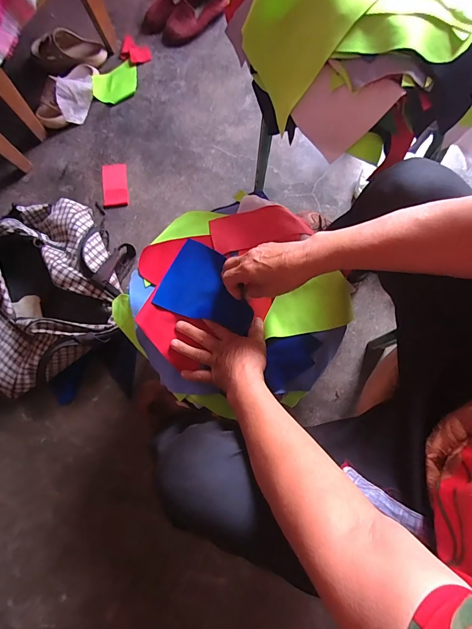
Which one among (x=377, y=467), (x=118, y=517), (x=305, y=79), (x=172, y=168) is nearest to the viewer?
(x=377, y=467)

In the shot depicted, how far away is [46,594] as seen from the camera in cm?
70.3

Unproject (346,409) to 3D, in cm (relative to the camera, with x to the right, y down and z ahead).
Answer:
(25.1, 21.6, 76.9)

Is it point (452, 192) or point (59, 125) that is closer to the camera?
point (452, 192)

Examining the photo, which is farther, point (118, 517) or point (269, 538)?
point (118, 517)

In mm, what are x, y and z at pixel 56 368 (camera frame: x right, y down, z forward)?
(-399, 120, 756)

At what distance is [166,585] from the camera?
0.697 metres

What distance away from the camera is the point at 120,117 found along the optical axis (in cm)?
98.2

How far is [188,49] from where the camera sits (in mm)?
1039

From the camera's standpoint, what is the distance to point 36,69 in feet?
3.358

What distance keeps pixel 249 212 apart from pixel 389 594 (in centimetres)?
48.6

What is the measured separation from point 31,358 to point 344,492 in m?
0.719

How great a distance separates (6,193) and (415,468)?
1.145 m

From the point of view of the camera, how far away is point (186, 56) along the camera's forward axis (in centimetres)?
103.1

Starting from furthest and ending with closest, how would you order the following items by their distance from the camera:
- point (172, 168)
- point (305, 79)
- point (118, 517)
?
point (172, 168) → point (118, 517) → point (305, 79)

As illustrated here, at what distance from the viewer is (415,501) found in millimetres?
334

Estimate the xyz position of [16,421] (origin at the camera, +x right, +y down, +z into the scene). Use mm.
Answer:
(-515, 253, 799)

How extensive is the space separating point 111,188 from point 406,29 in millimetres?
758

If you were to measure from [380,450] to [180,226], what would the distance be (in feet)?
1.420

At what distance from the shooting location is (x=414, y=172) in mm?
391

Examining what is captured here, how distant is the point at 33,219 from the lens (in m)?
0.860

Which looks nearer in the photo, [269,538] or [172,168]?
[269,538]

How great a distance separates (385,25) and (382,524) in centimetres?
50.6
